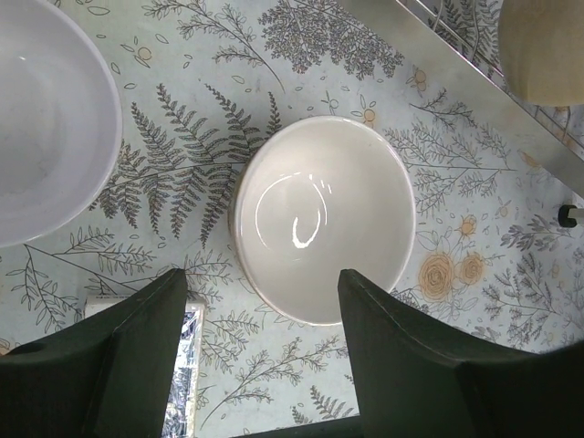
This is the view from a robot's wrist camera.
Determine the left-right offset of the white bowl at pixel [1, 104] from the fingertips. left: 132 millimeters
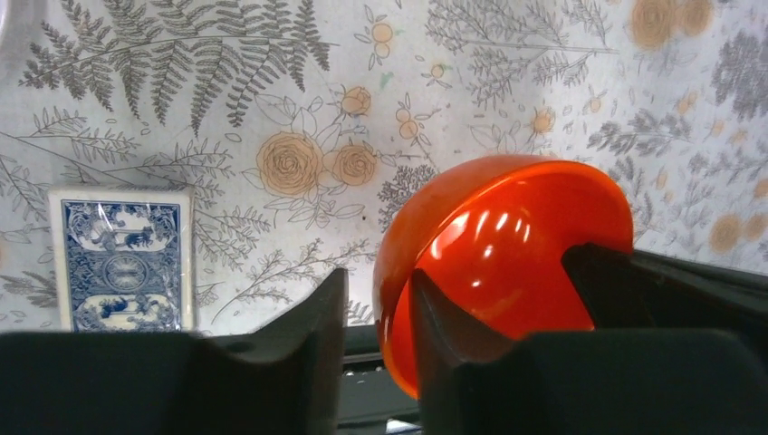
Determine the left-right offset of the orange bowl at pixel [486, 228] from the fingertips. right: 49 millimeters
